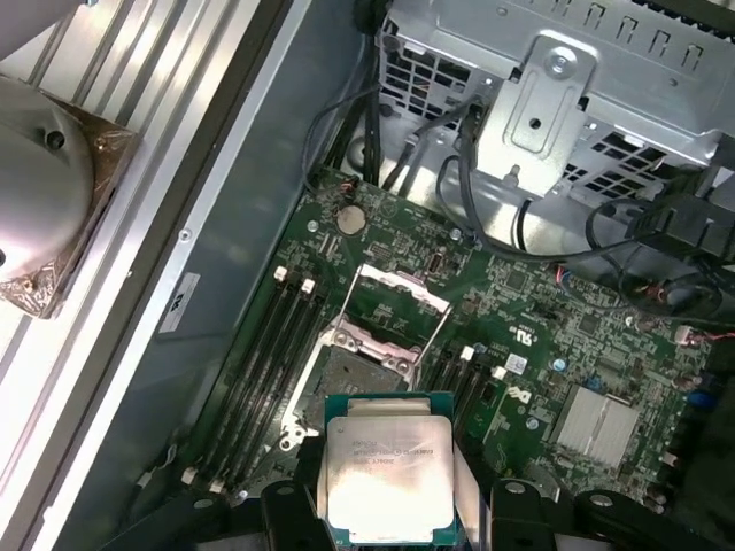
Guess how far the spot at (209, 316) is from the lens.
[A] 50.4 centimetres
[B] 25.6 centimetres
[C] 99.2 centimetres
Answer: B
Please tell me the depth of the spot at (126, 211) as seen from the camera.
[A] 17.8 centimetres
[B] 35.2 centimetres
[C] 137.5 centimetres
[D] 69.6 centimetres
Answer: B
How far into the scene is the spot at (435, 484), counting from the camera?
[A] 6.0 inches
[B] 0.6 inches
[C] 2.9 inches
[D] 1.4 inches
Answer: A
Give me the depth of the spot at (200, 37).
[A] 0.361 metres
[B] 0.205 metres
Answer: A
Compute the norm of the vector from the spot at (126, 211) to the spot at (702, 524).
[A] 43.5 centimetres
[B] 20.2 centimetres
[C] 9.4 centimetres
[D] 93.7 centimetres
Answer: A
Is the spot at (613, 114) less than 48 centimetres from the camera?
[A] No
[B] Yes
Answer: B
